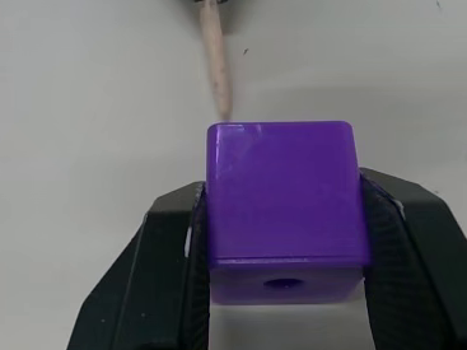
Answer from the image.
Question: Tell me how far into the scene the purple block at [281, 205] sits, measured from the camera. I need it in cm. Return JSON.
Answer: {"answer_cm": 8.5}

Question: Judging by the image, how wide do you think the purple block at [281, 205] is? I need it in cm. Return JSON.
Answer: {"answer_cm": 2.7}

